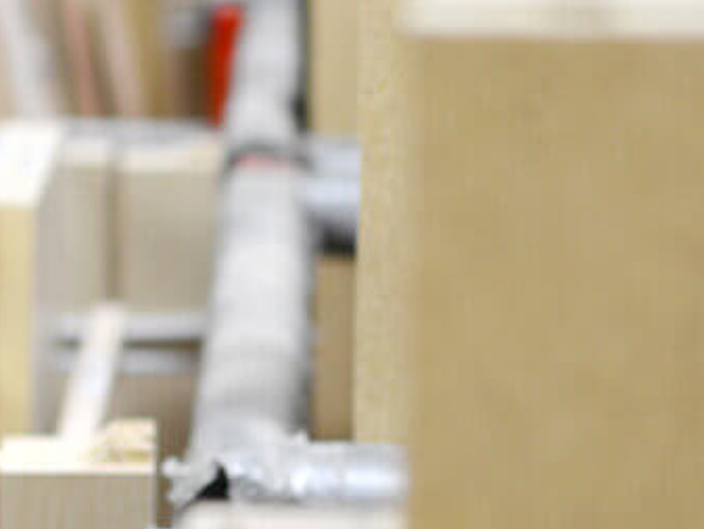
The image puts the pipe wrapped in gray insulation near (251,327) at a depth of 2.6 m.
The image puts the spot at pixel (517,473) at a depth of 1.5 m.
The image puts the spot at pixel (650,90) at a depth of 1.5 m.
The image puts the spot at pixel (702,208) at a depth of 1.5 m.
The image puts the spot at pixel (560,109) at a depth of 1.5 m.
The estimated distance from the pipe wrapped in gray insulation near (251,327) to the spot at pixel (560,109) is 1.2 m.
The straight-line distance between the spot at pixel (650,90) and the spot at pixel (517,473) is 0.2 m.
